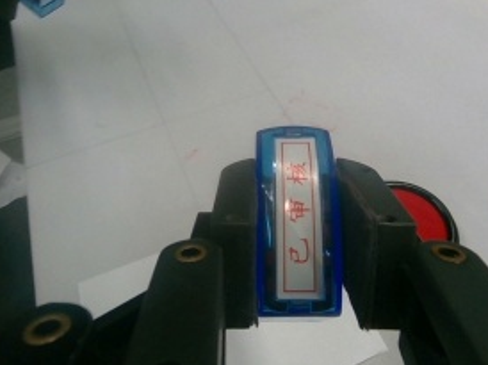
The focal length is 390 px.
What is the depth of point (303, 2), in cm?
40.7
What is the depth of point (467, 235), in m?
0.243
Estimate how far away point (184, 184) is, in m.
0.274
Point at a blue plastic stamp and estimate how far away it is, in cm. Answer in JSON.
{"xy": [300, 280], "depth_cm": 8.2}
